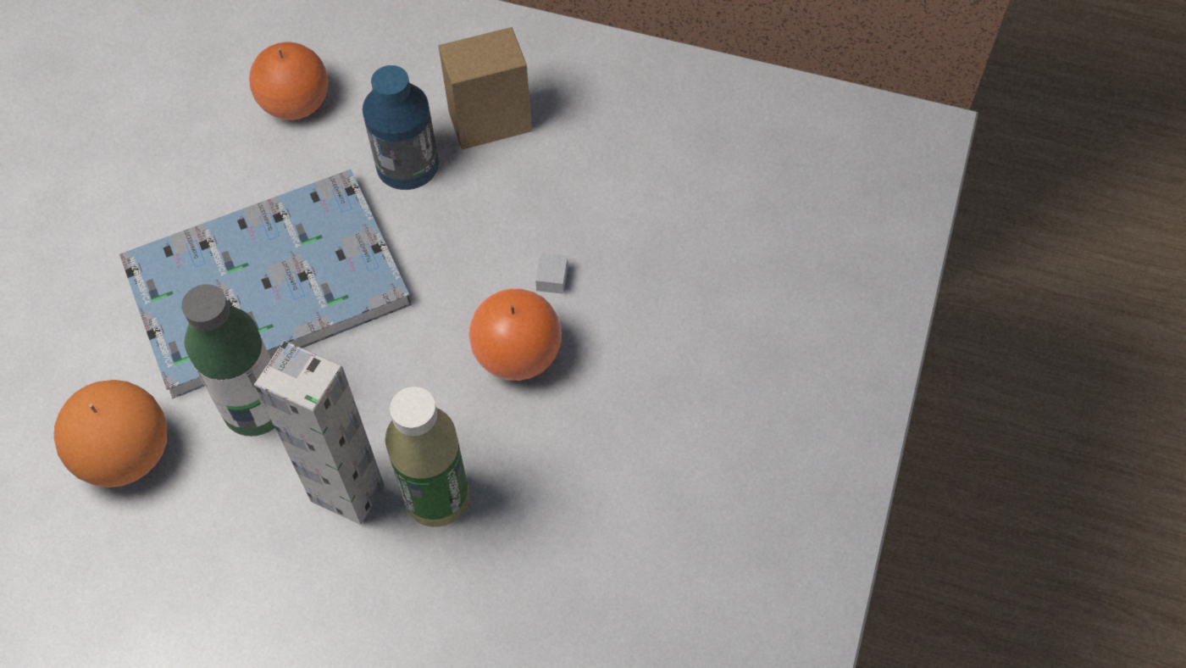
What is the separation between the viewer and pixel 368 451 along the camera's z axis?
0.985 m

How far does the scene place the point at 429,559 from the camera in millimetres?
1020

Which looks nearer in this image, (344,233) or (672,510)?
(672,510)

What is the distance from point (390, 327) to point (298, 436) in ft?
0.696

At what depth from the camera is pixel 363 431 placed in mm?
960

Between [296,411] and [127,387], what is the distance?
210mm

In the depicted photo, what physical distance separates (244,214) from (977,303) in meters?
1.057

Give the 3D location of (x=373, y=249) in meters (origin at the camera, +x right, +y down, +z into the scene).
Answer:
(-0.181, -0.069, 1.134)

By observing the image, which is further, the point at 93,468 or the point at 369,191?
the point at 369,191

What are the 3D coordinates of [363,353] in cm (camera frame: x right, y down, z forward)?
(-18.4, 1.5, 110.5)

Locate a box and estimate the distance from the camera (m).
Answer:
(486, 87), 1.143 m

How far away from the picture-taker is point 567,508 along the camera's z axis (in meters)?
1.039

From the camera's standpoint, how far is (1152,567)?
5.427ft

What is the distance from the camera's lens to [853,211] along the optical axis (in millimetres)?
1169

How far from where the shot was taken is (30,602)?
1.006 meters

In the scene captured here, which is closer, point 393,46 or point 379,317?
point 379,317

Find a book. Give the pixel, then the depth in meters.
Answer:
[270, 272], 1.123 meters

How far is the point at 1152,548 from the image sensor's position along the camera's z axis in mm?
1666

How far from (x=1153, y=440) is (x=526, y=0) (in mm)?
951
